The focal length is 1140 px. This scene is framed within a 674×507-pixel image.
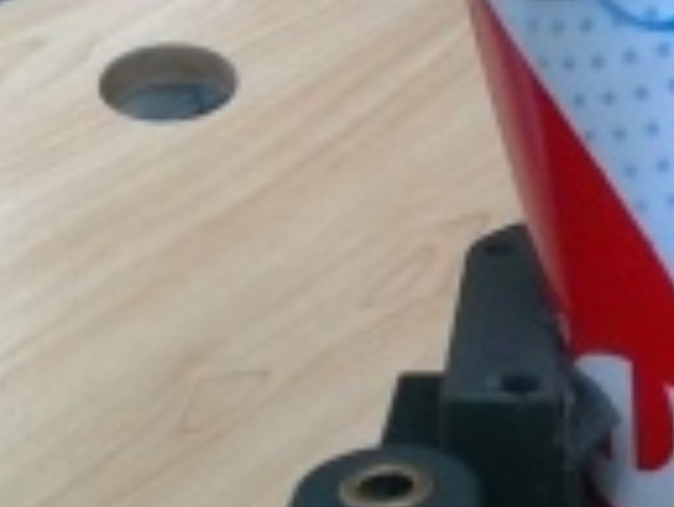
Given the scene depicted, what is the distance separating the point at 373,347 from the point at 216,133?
11.6 cm

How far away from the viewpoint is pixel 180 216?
39.6cm

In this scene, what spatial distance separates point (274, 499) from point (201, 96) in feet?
0.614

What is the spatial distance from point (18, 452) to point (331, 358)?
0.289 feet

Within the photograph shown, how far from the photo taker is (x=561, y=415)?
0.079 metres

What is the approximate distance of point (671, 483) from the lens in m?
0.081

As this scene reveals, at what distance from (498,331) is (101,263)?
30.4 centimetres

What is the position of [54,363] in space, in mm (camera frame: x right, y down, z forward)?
(-78, 32, 351)

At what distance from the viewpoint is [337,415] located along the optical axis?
33.3 centimetres

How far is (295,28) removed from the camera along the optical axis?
0.477 m

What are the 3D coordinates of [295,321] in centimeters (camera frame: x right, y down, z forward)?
(-1.1, 2.1, 36.0)

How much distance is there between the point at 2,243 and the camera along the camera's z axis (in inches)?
15.29

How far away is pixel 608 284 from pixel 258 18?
1.357 feet

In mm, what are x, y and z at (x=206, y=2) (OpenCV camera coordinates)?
(-49, -101, 491)

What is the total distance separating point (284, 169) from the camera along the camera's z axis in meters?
0.413

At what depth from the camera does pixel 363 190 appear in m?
0.405

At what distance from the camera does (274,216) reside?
395mm

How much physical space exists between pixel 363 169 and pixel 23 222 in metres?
0.111
